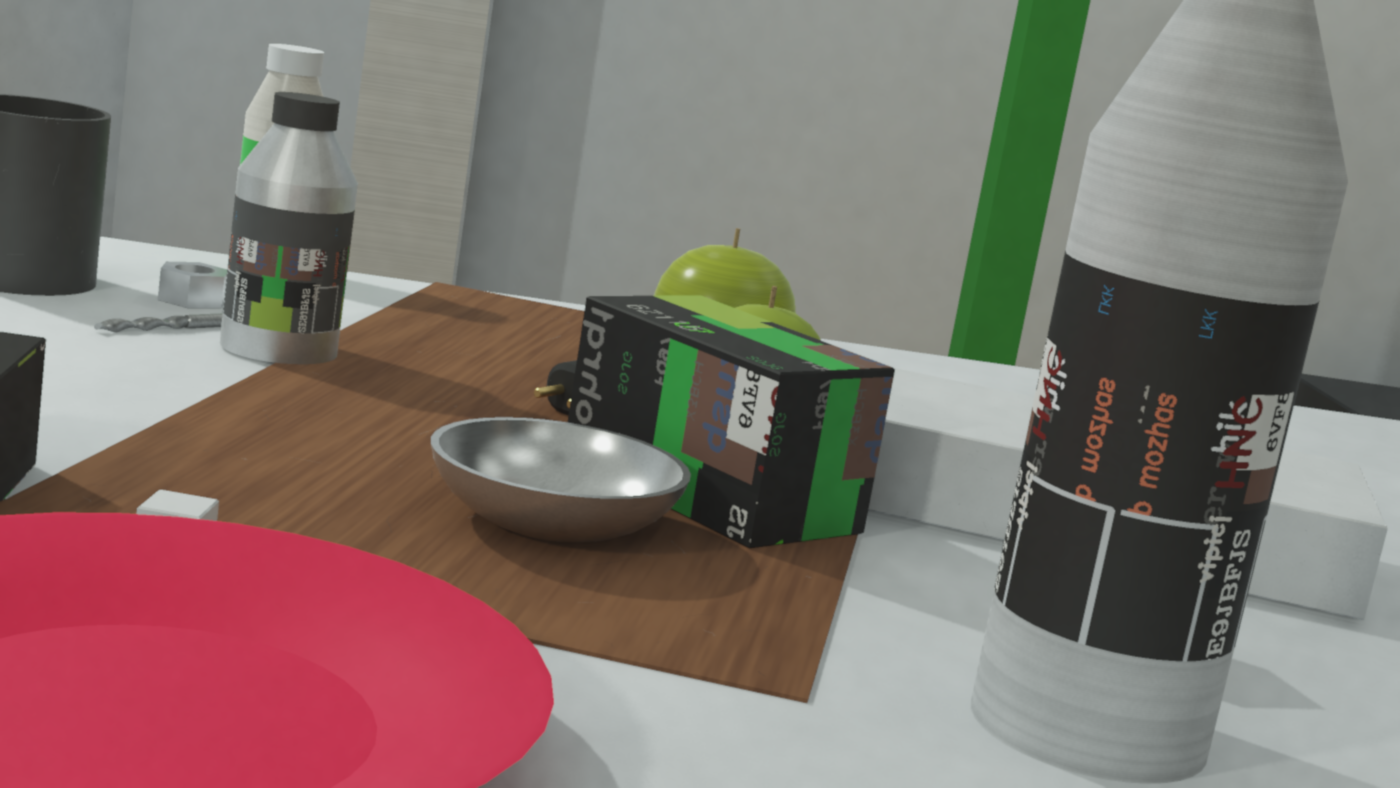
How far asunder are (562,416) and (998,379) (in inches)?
13.63

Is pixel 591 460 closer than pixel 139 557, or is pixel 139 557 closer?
pixel 139 557

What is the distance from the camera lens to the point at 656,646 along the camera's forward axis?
61.7cm

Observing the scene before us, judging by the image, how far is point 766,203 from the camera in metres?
3.906

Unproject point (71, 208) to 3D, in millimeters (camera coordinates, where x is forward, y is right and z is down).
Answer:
(943, -310, -92)

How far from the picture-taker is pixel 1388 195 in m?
3.454

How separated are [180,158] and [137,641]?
4.070 metres

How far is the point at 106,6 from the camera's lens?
4334 mm

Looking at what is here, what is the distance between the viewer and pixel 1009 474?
2.598 ft

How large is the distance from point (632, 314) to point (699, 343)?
42mm

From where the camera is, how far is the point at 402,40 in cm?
337.9

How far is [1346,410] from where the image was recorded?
10.359ft

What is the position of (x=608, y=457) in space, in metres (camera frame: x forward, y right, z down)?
(0.757, -0.036, 0.025)

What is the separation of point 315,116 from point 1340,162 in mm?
488

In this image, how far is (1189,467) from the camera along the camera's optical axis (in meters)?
0.552

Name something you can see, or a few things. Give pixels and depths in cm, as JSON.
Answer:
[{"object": "bottle", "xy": [290, 238], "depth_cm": 87.3}]

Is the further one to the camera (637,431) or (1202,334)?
(637,431)

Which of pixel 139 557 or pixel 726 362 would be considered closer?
pixel 139 557
